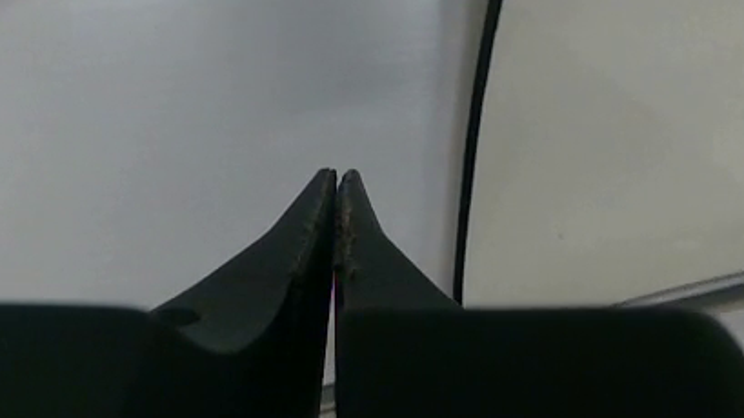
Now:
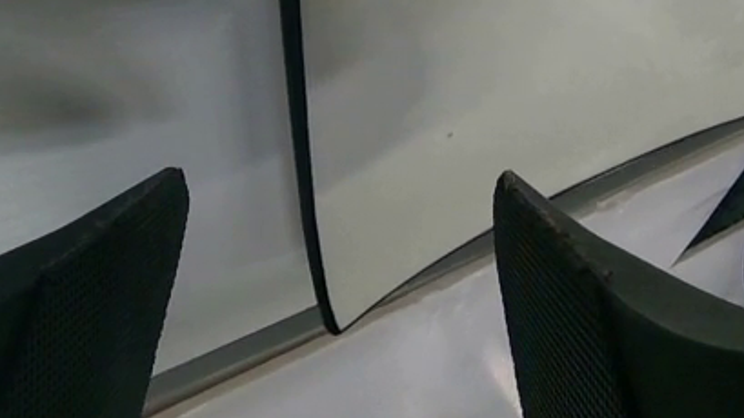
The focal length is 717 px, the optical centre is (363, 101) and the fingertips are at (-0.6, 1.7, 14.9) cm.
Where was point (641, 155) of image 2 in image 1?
[724, 276]
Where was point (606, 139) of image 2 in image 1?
[689, 255]
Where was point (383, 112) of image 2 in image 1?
[519, 211]
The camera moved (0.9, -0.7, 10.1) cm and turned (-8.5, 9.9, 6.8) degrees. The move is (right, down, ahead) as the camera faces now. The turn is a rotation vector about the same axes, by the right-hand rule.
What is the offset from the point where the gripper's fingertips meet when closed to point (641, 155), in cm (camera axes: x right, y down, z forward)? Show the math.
Match in image 1: (724, 276)
Lens distortion: too large to triangulate
Estimated depth ≈ 31.2 cm
Right of the camera = (x - centre x) × depth / focal length = (641 - 363) × 31.2 / 717 = 12.1 cm
Down from the camera = (y - centre y) × depth / focal length = (155 - 101) × 31.2 / 717 = 2.3 cm
Offset = (right, down, depth) - fingertips = (12.1, 2.3, 31.2) - (-0.6, 1.7, 14.9) = (12.7, 0.6, 16.3) cm
Between the fingers? no
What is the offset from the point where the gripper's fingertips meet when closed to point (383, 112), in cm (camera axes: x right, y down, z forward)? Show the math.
Match in image 1: (519, 211)
Lens distortion: small
Without the rotation = (519, 211) rotated by (8.5, -9.9, -6.8) degrees = (397, 91)
Disparity in y = 91 - 112 = -21 px
Pixels from centre = 91 - 101 = -10 px
Depth = (focal length × move down - pixels from centre × move ahead) / disparity = (717 × (-0.7) - (-10) × 10.1) / (-21) = (-501.9 - (-101)) / (-21) = -400.9 / (-21) = 19.1 cm
Right of the camera = (x - centre x) × depth / focal length = (383 - 363) × 19.1 / 717 = 0.5 cm
Down from the camera = (y - centre y) × depth / focal length = (112 - 101) × 19.1 / 717 = 0.3 cm
Offset = (right, down, depth) - fingertips = (0.5, 0.3, 19.1) - (-0.6, 1.7, 14.9) = (1.1, -1.4, 4.2) cm
Between the fingers? no
